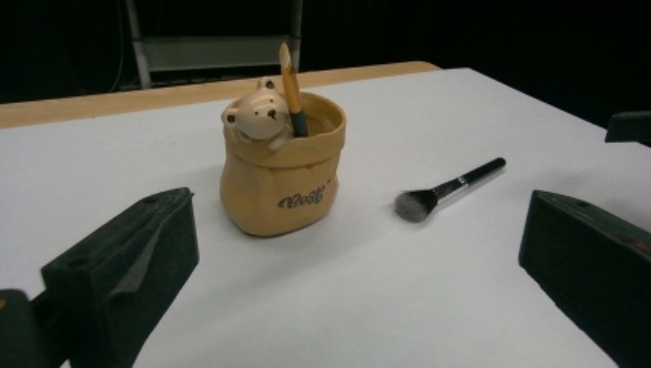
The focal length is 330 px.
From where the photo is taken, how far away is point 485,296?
0.22 m

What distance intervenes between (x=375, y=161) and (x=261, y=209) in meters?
0.15

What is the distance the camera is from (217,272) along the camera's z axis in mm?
205

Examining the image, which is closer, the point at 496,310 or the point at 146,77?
the point at 496,310

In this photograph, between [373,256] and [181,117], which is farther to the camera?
[181,117]

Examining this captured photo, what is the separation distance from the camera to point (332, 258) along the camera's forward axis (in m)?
0.23

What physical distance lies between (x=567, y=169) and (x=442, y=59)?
126.2 cm

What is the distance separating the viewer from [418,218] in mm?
261

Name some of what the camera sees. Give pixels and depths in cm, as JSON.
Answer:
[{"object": "yellow-handled brush", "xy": [292, 88], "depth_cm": 15.1}]

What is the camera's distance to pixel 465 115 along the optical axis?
44.2 cm

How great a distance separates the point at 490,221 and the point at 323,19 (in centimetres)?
203.1

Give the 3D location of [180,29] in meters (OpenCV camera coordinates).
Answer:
(-0.644, -0.683, 1.463)

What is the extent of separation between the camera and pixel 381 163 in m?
0.33

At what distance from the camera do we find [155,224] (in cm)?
7.0

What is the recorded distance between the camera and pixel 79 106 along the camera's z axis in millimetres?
373

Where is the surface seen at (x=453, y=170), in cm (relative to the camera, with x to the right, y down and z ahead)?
(12.7, -1.3, 33.2)

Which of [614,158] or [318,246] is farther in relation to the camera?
[614,158]

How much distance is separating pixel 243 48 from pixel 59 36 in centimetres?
72.9
